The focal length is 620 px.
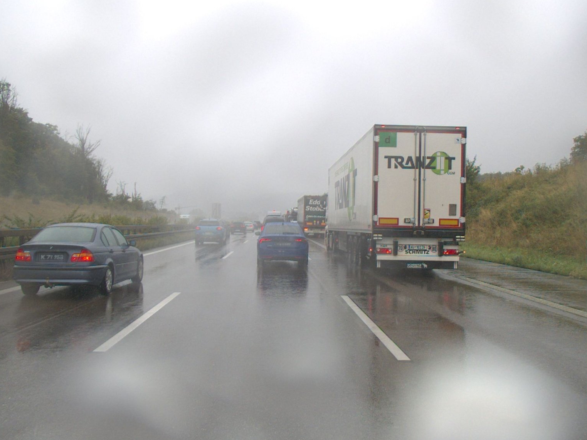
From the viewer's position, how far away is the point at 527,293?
45.2ft

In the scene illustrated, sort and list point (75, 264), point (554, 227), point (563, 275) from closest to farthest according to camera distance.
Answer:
point (75, 264) → point (563, 275) → point (554, 227)

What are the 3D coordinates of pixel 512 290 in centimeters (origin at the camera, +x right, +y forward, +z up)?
(493, 1407, -151)

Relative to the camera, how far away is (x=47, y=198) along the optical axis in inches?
446

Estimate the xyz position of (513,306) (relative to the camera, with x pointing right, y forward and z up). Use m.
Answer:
(5.91, 16.75, -2.22)

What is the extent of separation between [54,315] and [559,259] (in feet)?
57.0

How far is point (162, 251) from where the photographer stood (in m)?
31.1

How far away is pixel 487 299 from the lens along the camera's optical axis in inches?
661

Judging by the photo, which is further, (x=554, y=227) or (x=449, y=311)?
(x=554, y=227)

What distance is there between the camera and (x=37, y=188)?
1130cm

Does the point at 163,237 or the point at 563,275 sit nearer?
the point at 563,275

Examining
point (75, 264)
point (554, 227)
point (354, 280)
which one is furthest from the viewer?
point (554, 227)

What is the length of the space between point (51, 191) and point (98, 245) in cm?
127

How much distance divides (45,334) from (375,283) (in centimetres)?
882

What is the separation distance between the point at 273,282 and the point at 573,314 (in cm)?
1107

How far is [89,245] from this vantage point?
1160 centimetres

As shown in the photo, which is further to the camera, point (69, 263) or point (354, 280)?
point (354, 280)

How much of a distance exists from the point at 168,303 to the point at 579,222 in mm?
22375

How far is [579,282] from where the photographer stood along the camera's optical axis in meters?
18.4

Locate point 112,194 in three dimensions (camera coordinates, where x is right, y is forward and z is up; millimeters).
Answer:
(-3388, 11592, 449)

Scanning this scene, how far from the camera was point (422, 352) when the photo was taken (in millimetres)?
7307

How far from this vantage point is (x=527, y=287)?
16563 mm

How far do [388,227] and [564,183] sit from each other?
72.8 ft
